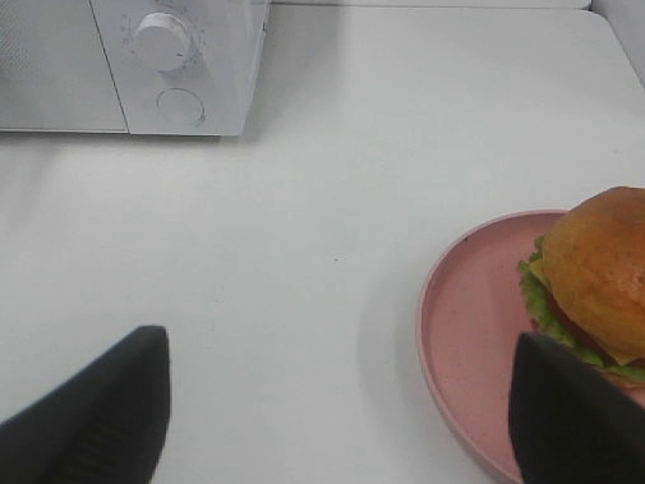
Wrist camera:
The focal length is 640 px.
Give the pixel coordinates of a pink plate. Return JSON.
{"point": [461, 333]}
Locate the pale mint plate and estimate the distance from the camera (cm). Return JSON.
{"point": null, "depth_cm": null}
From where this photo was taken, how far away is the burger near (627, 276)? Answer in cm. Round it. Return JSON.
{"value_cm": 32}
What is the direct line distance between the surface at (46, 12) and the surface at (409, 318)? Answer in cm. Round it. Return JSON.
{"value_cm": 31}
